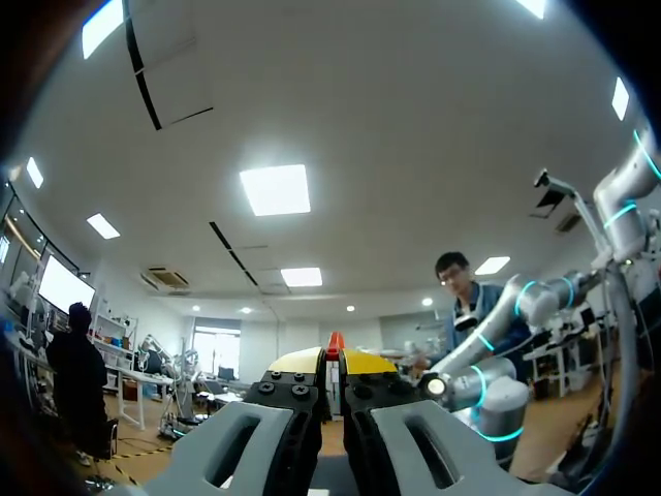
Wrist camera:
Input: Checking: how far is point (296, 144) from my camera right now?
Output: approx. 5.0 ft
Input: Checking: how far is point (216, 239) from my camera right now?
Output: approx. 8.2 ft
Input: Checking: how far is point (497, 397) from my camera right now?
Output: approx. 0.8 ft
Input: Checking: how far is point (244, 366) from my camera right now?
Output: approx. 15.6 ft
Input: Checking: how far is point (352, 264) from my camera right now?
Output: approx. 10.6 ft
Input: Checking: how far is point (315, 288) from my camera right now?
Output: approx. 12.9 ft
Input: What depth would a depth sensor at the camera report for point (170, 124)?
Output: approx. 3.7 ft
